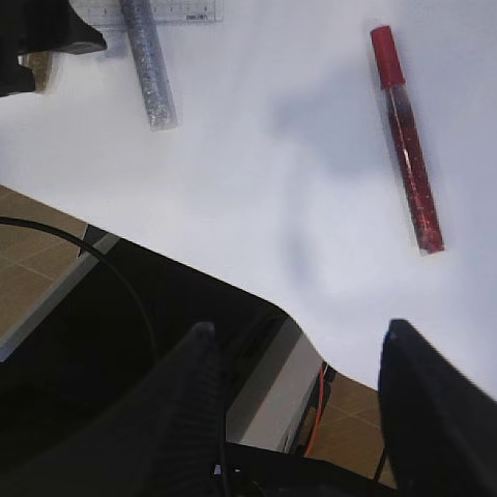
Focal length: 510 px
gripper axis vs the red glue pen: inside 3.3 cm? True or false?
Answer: False.
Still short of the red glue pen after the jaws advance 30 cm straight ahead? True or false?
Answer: False.
